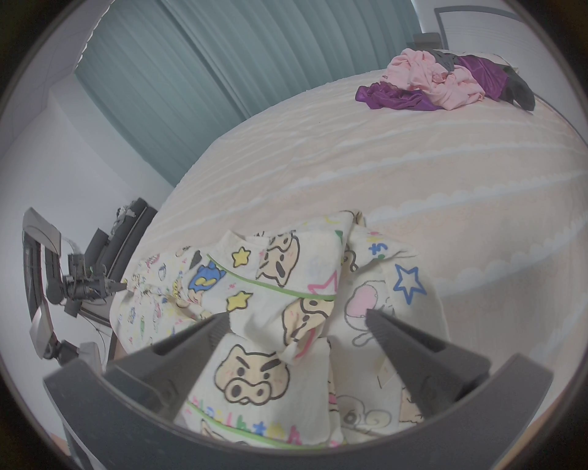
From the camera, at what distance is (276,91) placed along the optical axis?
1.065 metres

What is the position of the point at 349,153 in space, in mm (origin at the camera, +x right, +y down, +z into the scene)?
(81, -121, 208)

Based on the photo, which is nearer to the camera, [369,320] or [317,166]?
[369,320]

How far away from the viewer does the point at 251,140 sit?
498 millimetres

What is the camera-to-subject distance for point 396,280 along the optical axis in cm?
9.6

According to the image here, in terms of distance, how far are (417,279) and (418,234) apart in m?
0.044

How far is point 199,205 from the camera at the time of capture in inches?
14.37

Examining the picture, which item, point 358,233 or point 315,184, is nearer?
point 358,233

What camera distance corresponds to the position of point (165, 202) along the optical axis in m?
0.702

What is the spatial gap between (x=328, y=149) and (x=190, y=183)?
61.2 centimetres

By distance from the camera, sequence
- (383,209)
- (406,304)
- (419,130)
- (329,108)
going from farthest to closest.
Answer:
(329,108) → (419,130) → (383,209) → (406,304)

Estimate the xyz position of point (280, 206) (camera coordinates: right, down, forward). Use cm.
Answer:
(-1.9, -3.9, 20.7)

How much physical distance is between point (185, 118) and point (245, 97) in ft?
2.462

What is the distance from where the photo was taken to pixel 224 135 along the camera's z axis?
3.422ft

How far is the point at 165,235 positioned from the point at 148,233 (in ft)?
1.029

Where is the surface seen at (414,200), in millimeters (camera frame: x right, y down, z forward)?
(117, -35, 129)

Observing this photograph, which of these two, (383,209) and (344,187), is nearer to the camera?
(383,209)

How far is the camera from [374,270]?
11.0cm

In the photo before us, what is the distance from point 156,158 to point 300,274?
8.479ft

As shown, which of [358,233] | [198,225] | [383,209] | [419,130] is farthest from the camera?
[198,225]

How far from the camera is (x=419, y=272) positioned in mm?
90

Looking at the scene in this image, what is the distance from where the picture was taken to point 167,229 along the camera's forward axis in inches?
15.93

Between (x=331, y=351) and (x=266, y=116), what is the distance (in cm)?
94.7
